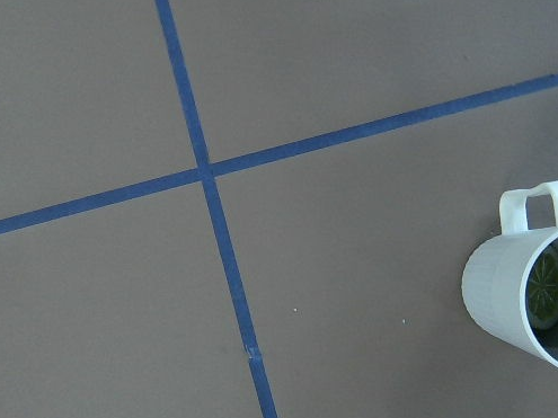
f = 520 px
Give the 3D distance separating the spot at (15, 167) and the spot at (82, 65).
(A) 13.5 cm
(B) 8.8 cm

(B)

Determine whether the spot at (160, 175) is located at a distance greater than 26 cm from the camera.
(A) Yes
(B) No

(A)

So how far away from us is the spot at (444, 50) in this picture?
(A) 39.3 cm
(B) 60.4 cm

(A)

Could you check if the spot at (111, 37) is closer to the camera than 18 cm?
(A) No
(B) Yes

(A)

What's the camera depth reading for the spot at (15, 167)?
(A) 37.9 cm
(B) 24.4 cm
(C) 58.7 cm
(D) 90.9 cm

(A)

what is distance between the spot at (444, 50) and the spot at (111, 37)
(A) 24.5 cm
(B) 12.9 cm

(A)

